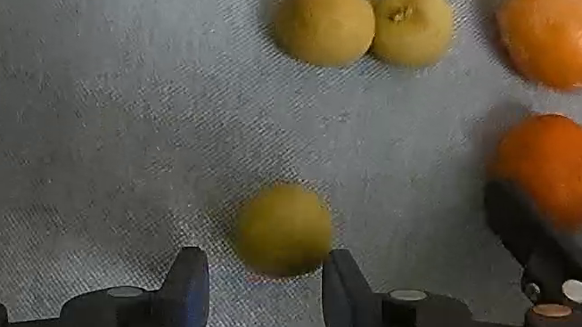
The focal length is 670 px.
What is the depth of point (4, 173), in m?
0.179
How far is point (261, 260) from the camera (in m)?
0.175
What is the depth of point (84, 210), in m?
0.183
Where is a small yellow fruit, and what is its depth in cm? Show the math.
Location: (284, 229)
Endpoints: (230, 243), (331, 219)
Apparent size = √((331 − 230)² + (243 − 219)²) = 104 px
True size ≈ 2.9 cm
Depth = focal length × true size / apparent size = 670 × 2.9 / 104 = 18.7 cm
